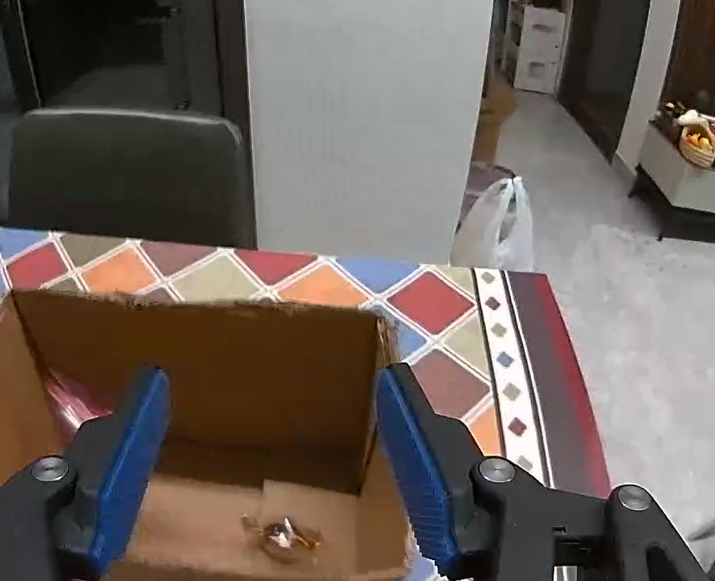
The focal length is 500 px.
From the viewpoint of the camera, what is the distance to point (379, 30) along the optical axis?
3.408 ft

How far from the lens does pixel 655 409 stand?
4.132 feet

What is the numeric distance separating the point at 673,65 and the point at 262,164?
1.840m

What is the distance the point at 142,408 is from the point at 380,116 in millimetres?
1194

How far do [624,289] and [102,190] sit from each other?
66.83 inches

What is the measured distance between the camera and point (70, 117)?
0.542 m

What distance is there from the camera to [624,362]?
4.557 feet

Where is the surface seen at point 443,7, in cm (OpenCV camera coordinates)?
(22.3, -63.8, 99.9)

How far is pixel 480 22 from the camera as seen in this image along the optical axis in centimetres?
102.1

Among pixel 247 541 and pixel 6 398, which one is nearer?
pixel 6 398

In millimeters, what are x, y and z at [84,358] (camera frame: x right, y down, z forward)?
(-173, 47, 282)

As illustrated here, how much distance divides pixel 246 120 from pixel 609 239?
1501 mm

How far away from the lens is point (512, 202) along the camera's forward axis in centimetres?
140.1

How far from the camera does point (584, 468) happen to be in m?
0.351

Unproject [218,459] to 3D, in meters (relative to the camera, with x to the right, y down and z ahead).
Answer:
(-0.096, 0.124, 0.335)

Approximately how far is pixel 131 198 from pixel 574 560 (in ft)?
2.006

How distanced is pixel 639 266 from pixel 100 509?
6.683 feet

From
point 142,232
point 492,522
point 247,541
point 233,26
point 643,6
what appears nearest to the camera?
point 492,522

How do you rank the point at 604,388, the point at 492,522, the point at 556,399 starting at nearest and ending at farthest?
1. the point at 492,522
2. the point at 556,399
3. the point at 604,388

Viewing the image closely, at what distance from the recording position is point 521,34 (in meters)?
2.805

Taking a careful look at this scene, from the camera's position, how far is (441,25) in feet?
3.372

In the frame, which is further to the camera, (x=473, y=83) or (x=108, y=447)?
(x=473, y=83)

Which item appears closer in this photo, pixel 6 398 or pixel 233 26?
pixel 6 398
